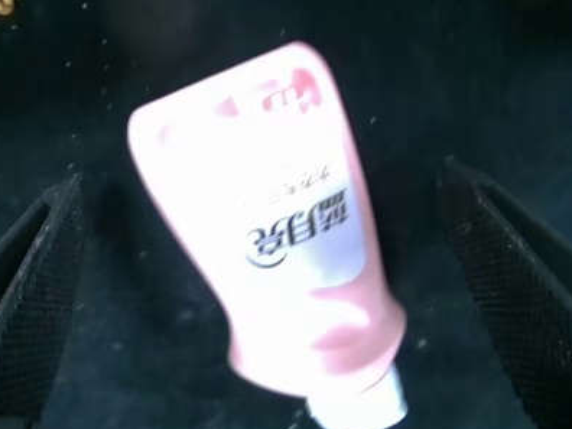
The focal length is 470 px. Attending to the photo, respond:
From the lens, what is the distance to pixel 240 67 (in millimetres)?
109

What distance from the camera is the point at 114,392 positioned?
0.479ft

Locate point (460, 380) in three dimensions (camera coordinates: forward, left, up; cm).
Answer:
(17.6, -6.1, -5.9)

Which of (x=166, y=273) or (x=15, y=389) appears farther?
(x=166, y=273)

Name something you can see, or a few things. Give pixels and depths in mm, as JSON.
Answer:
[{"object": "pink squeeze tube", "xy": [270, 252], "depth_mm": 120}]

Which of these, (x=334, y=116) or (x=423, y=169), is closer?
(x=334, y=116)

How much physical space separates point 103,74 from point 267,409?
12.0cm

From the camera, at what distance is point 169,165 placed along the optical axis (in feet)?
0.363

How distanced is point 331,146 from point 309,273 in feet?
0.109

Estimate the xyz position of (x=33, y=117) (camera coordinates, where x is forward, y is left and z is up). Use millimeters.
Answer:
(123, 71, 27)

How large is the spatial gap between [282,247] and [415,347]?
7.6 centimetres

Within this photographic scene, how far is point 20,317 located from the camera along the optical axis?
75 mm

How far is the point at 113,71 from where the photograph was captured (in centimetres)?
12.6

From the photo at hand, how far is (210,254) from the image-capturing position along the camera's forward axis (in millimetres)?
120

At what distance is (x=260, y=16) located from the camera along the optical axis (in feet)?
0.435

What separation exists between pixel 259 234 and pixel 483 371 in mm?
110

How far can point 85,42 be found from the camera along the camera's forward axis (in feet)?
0.402

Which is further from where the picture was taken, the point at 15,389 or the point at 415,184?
the point at 415,184
